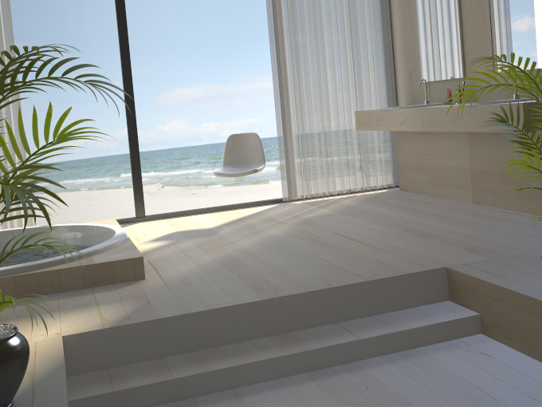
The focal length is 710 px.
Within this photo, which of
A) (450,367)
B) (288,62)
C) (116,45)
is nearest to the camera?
(450,367)

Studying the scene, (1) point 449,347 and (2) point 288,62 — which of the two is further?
(2) point 288,62

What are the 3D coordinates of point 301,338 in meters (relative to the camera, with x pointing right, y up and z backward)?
(0.14, -0.60, -3.22)

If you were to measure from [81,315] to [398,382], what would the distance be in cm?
145

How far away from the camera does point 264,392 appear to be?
291cm

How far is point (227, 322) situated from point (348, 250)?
1.17 m

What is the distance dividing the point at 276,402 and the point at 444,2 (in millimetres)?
3931

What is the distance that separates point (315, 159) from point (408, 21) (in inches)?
59.5

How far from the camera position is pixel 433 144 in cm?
586

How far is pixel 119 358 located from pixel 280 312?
0.73 m

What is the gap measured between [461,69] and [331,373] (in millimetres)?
3294

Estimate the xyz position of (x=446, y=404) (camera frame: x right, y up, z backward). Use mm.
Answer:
(645, -732, -2628)

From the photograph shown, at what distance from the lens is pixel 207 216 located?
6.01 m

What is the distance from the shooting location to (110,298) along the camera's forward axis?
3.56 meters

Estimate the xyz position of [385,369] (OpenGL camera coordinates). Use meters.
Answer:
(0.48, -0.69, -3.02)

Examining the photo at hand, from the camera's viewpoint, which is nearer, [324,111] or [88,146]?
[324,111]

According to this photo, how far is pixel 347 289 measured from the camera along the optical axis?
11.1 feet

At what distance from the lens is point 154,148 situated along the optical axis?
16.2 metres

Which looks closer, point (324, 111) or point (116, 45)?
point (324, 111)

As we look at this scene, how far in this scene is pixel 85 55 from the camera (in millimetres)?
15582

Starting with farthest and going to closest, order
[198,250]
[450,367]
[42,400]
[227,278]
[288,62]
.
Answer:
[288,62] > [198,250] > [227,278] > [450,367] > [42,400]

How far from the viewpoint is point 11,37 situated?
5487mm

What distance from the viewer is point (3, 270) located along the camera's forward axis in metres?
3.73
